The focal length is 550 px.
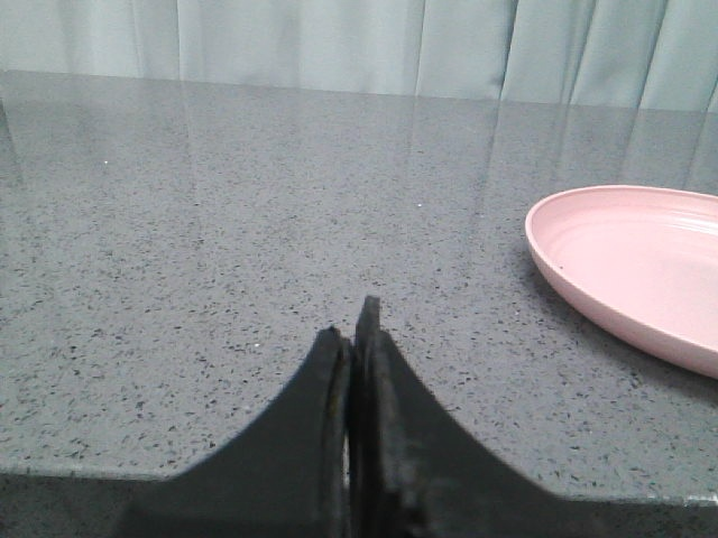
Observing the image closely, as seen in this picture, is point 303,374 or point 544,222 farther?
point 544,222

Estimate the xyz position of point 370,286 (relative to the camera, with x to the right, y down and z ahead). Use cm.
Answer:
(0.6, 2.2, 29.2)

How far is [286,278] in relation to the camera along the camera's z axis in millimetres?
294

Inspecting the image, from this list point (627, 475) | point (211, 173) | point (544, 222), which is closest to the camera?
point (627, 475)

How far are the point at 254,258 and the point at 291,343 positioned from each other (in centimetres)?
8.3

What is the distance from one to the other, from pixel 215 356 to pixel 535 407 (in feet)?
0.43

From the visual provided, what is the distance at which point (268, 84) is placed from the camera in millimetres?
748

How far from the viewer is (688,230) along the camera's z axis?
0.36 meters

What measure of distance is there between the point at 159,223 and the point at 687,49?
709mm

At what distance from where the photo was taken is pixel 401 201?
40.3 centimetres

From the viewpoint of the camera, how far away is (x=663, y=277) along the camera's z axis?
0.31 meters

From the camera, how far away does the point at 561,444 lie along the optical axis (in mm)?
200

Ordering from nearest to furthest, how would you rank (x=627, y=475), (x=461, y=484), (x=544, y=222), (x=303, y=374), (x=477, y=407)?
(x=461, y=484) → (x=303, y=374) → (x=627, y=475) → (x=477, y=407) → (x=544, y=222)

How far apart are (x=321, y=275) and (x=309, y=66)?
20.08 inches

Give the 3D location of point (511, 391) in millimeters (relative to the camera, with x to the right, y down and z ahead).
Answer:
(61, 60, 224)

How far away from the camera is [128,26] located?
2.367 feet

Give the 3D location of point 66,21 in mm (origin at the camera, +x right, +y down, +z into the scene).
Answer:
(-382, -290, 723)

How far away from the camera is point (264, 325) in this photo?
25.5cm

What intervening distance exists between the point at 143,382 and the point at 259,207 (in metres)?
0.18

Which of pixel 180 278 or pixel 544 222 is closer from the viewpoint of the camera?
pixel 180 278

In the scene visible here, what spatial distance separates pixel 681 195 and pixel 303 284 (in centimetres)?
26.1

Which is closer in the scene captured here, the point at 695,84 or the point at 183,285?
the point at 183,285

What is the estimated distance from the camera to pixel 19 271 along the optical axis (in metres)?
0.29
